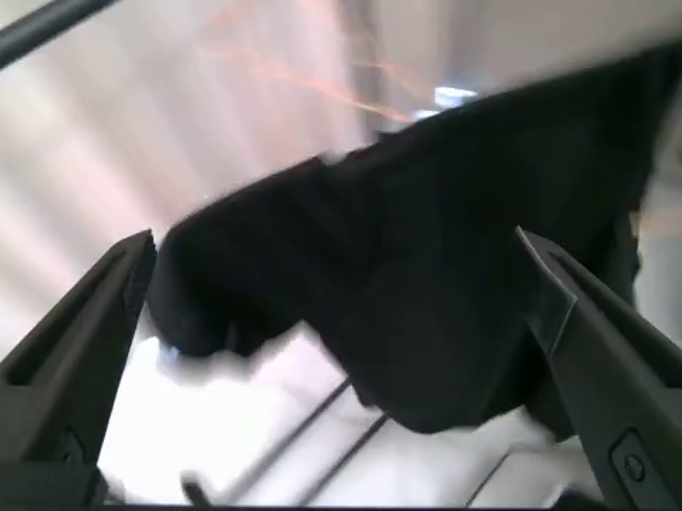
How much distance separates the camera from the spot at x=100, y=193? 45.6 inches.
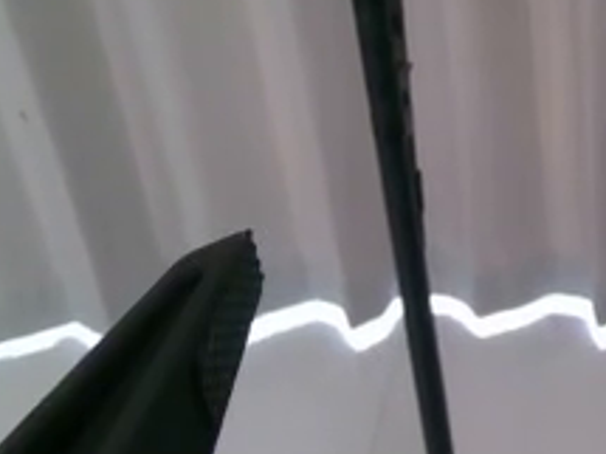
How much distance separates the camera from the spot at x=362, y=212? 56.0 inches.
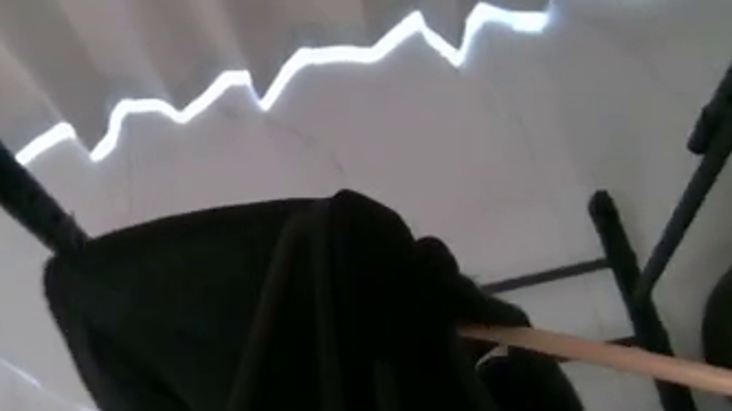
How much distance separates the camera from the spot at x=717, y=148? 33.0 inches.
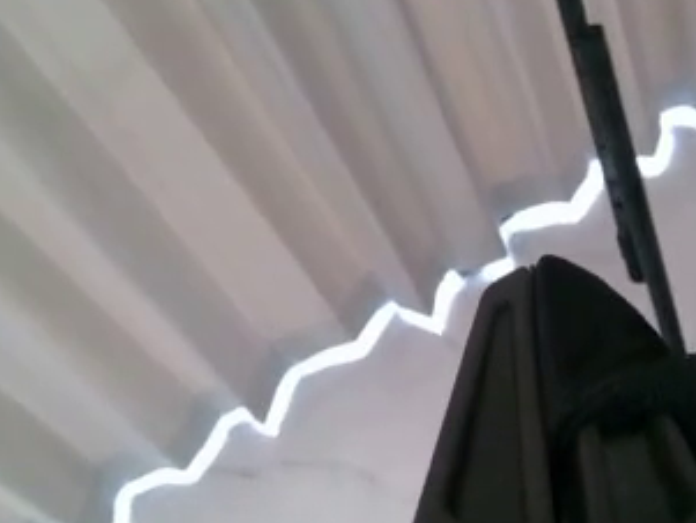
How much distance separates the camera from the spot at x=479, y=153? 60.3 inches.
